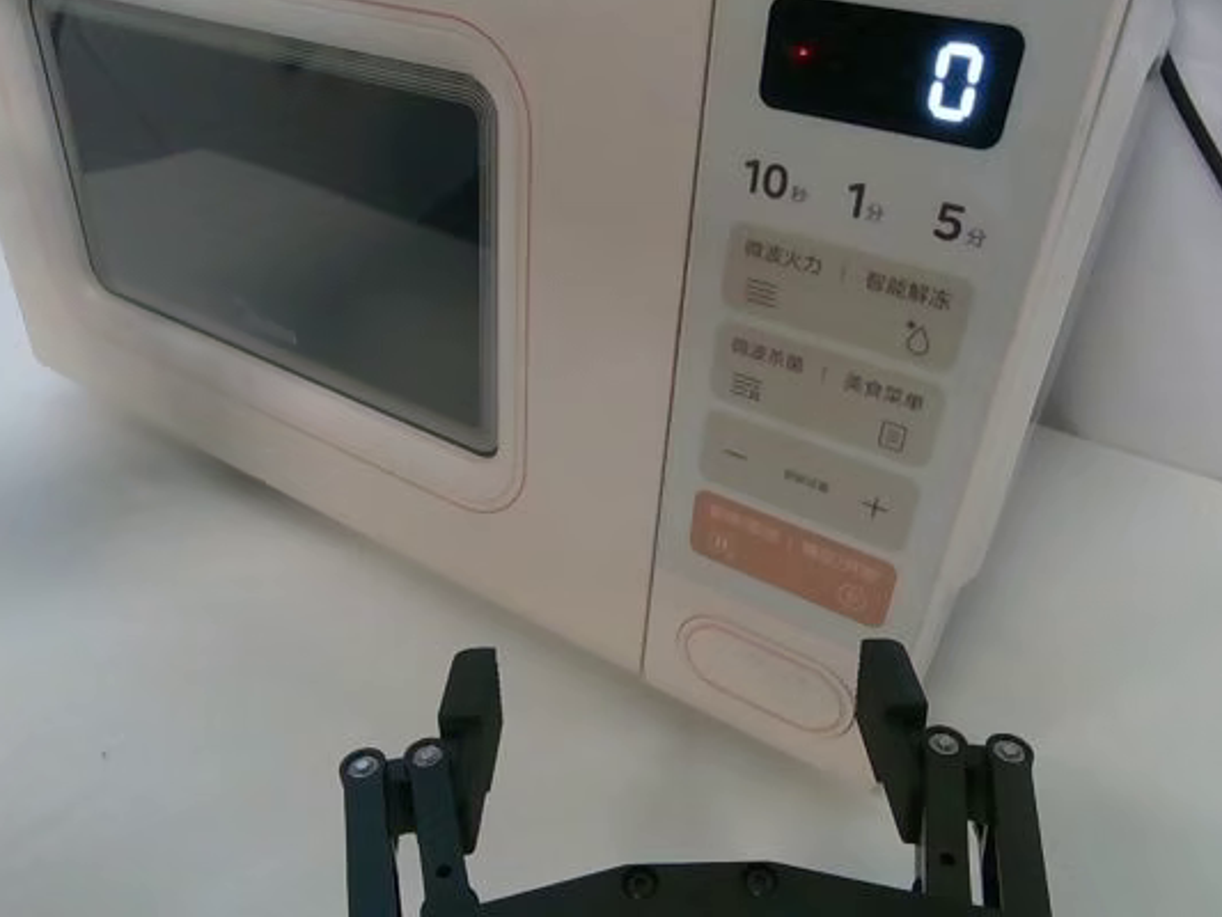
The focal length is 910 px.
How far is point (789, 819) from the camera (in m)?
0.280
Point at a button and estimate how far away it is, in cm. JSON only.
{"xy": [732, 659], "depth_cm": 27.6}
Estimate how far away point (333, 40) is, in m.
0.261
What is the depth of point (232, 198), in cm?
32.2
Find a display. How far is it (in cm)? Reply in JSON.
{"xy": [915, 74], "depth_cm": 18.3}
